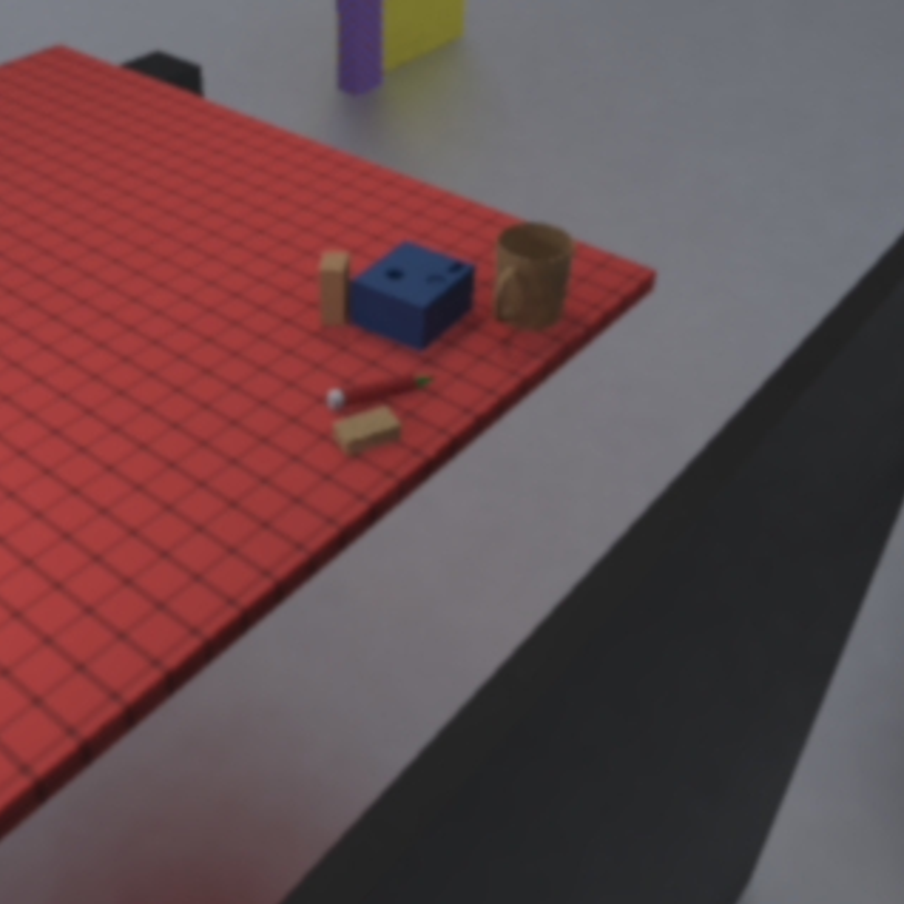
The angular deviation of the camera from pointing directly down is 49 deg.
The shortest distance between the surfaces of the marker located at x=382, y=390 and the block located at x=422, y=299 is 5.2 centimetres.
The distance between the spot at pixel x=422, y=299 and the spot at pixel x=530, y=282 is 11.1 centimetres.
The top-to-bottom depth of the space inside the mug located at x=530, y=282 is 8.0 centimetres.
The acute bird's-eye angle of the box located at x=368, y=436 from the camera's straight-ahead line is 57 deg.
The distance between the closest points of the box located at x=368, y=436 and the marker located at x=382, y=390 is 2.6 centimetres.
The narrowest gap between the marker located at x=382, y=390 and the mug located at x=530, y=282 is 9.3 centimetres.
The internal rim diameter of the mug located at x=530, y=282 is 7.5 centimetres.
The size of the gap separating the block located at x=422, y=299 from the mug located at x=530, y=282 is 1.9 centimetres.
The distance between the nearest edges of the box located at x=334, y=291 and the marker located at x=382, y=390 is 11.5 centimetres.
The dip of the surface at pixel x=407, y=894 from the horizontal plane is 90 deg.
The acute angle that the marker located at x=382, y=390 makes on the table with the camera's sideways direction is 24 deg.
